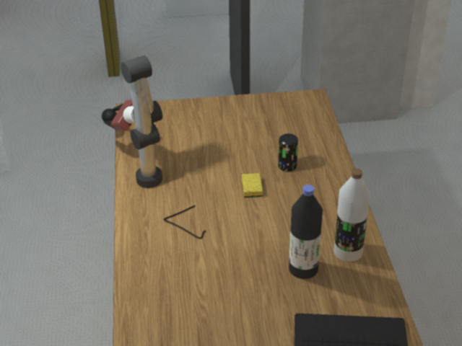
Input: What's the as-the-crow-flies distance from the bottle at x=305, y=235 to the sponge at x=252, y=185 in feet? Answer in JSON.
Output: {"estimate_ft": 1.5}
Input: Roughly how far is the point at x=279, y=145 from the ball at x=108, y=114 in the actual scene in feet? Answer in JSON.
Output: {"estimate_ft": 2.0}
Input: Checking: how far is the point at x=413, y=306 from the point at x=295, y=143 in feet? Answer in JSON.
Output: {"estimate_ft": 3.0}
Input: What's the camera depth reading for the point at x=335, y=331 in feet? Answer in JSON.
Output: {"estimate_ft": 7.0}
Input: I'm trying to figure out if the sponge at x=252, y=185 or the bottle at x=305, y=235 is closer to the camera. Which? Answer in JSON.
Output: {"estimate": "bottle"}
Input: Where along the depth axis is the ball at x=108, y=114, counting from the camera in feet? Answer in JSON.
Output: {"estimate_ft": 9.2}
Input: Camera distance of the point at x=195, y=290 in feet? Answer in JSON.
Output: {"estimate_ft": 7.5}
